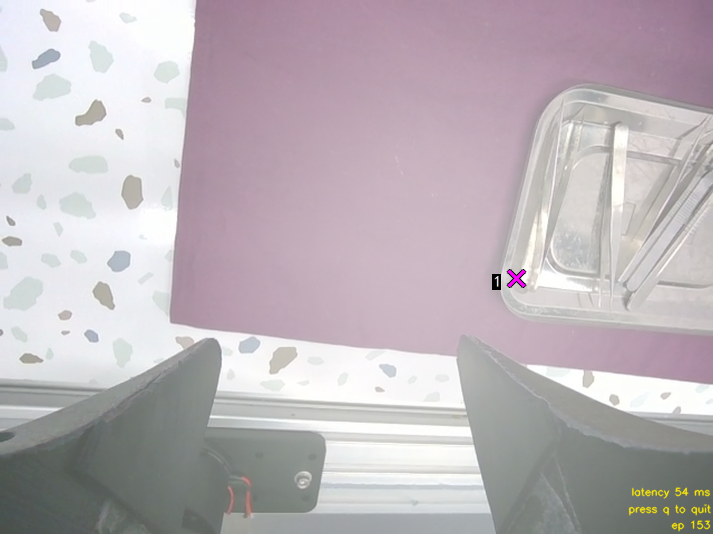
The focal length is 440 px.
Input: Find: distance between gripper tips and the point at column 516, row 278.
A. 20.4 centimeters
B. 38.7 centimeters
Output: A
